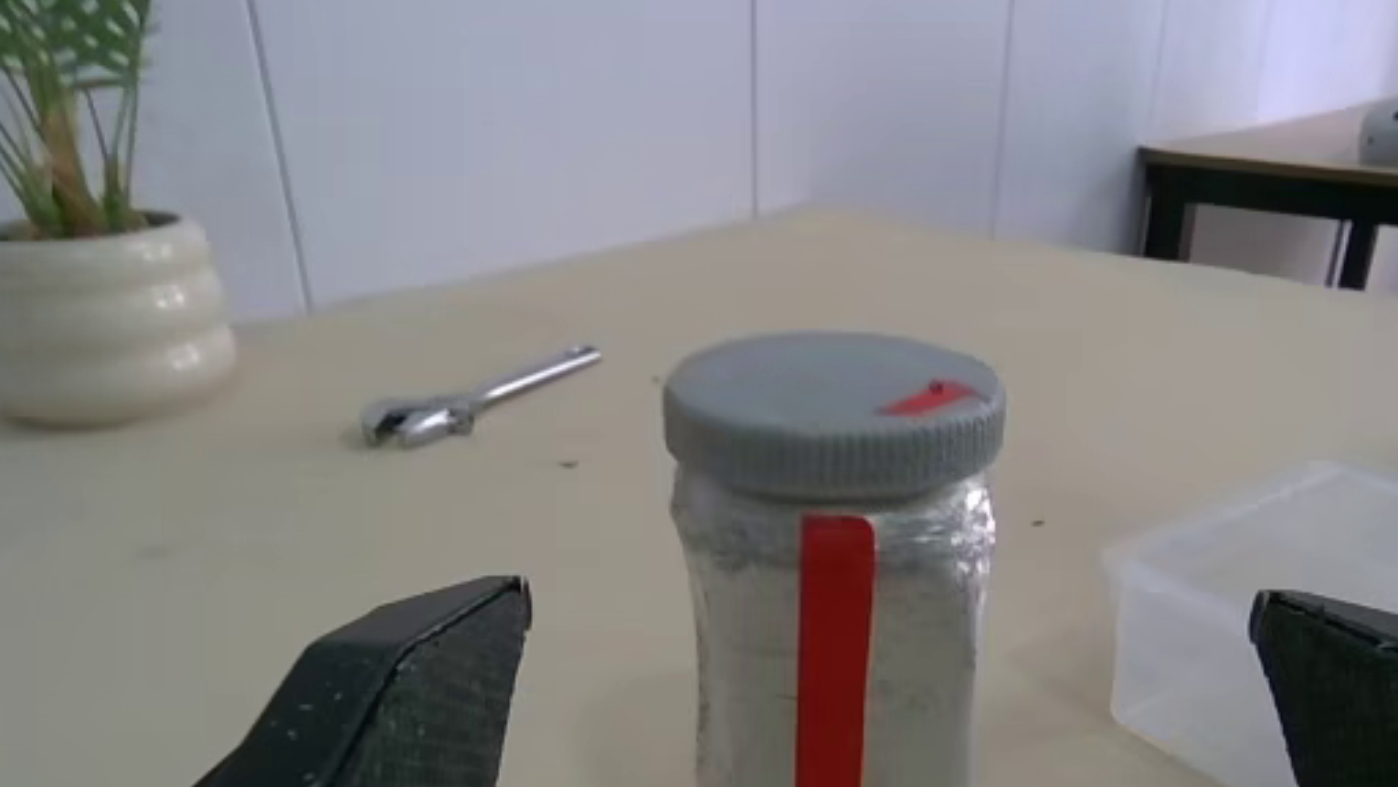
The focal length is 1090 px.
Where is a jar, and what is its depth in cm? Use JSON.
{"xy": [834, 522], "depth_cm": 14.5}
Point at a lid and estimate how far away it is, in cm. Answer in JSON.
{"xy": [829, 418], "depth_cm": 14.4}
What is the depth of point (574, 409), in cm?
46.4
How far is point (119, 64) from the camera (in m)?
0.445
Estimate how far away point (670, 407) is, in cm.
15.1
